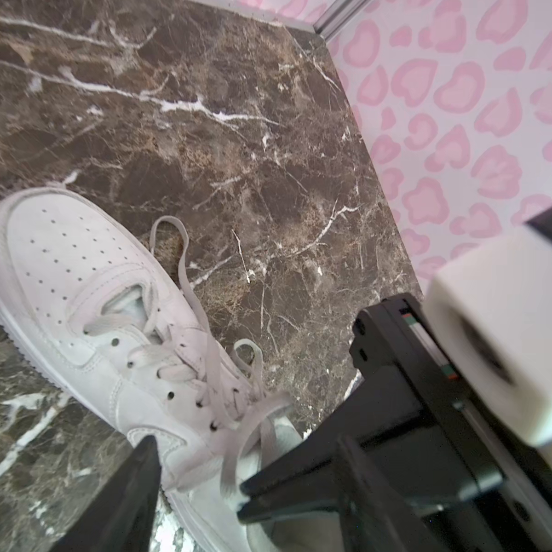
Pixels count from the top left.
Tell me the horizontal and vertical moves to align the end effector with the white shoe at (89, 305).
Left by 7.8 cm, then up by 0.3 cm.
20 cm forward along the gripper axis — would that still leave it short of the white shoe at (89, 305)?
No.
